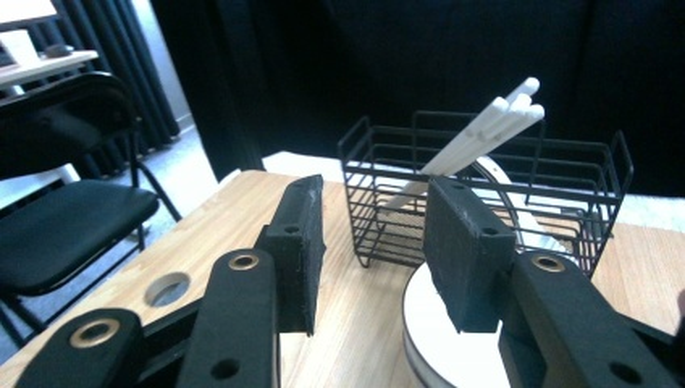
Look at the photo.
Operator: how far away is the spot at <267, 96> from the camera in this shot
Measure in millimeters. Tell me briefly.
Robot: The estimated depth of the spot at <267, 96> from the camera is 1483 millimeters.
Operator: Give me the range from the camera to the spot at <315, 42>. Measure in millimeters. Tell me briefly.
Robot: Looking through the camera, the spot at <315, 42> is about 1271 millimeters away.
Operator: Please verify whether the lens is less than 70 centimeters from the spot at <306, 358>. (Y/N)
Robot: Y
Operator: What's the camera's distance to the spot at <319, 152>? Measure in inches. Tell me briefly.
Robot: In camera coordinates, the spot at <319, 152> has a depth of 61.3 inches.
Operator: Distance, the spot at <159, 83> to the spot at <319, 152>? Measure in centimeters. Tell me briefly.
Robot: The 3D distance between the spot at <159, 83> and the spot at <319, 152> comes to 132.9 centimeters.
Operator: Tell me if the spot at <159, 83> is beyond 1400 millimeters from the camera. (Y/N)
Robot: Y
